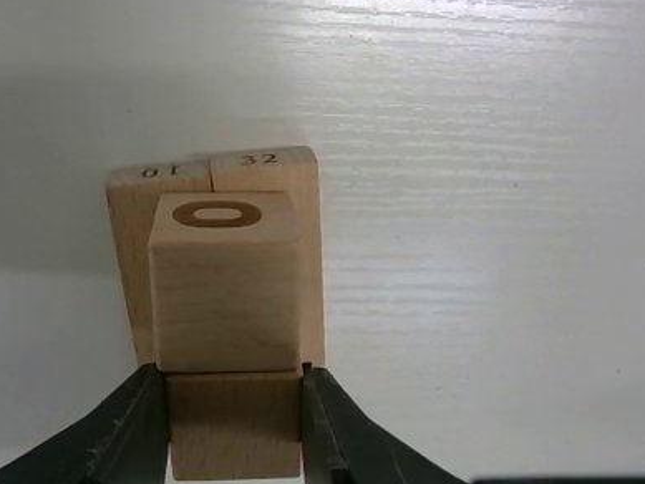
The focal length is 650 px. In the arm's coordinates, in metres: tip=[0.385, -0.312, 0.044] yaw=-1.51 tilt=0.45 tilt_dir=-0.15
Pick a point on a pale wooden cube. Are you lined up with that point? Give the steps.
Pale wooden cube: pixel (226, 249)
Where the gripper would land: (233, 380)
Offset right in the image ~ -0.002 m
Offset up in the image ~ 0.037 m
Image right, in the arm's axes = (cos(yaw), sin(yaw)) = (cos(-1.51), sin(-1.51)) = (0.061, -0.998)
Image up, in the arm's axes = (-sin(yaw), cos(yaw)) = (0.998, 0.061)
Move = offset right * image right + offset up * image up = -0.002 * (0.061, -0.998) + 0.037 * (0.998, 0.061) = (0.037, 0.004) m
Goal = tip + move = (0.385, -0.312) + (0.037, 0.004) = (0.422, -0.308) m
Distance to move = sqrt(0.037**2 + 0.004**2) = 0.037 m
Lined up (within 0.02 m)? 0.037 >= 0.02, so no
